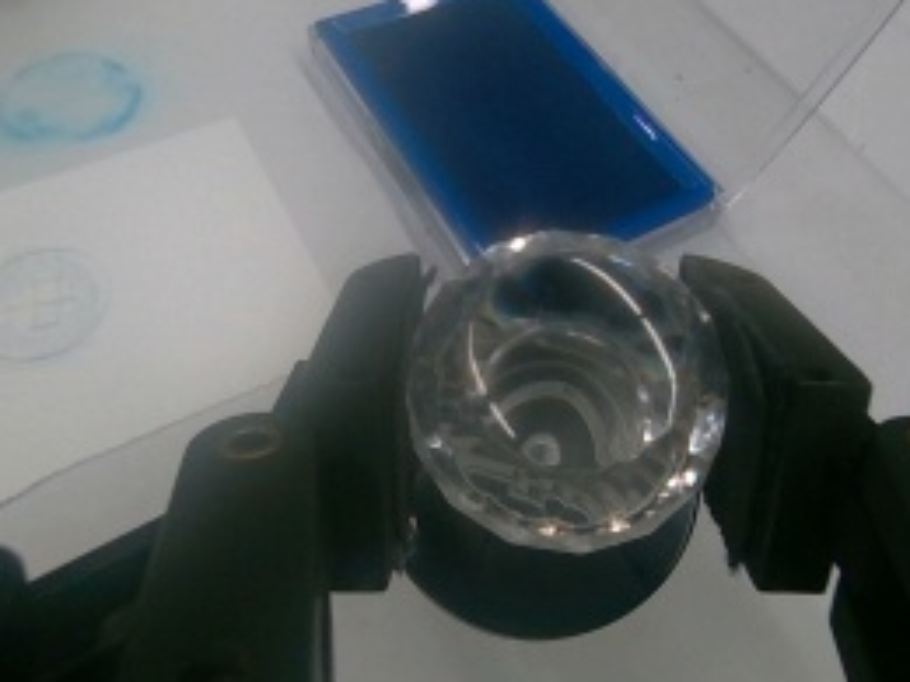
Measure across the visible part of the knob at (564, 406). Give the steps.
True span ~ 3.7 cm
Edge pixels: (547, 551), (586, 235)
Span in pixels = sqrt((586 - 547)**2 + (551 - 235)**2) = 318 px
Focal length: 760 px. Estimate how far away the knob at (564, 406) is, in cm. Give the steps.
Depth = focal length * true span / span in pixels = 760 * 3.7 / 318 = 8.8 cm
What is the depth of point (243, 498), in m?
0.065
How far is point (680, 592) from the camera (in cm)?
19.3
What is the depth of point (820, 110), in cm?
29.3
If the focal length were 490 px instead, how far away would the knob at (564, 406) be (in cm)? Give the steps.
Depth = focal length * true span / span in pixels = 490 * 3.7 / 318 = 5.7 cm
